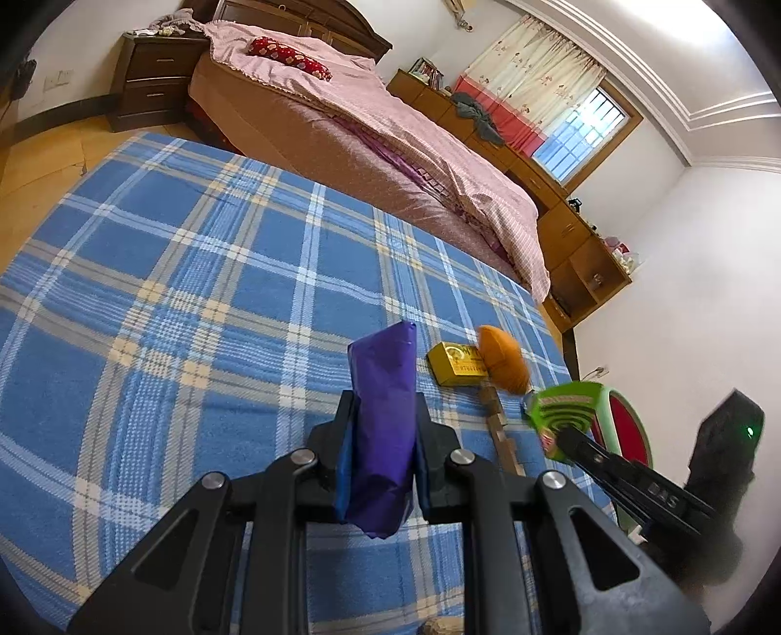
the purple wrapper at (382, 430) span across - 19 mm.
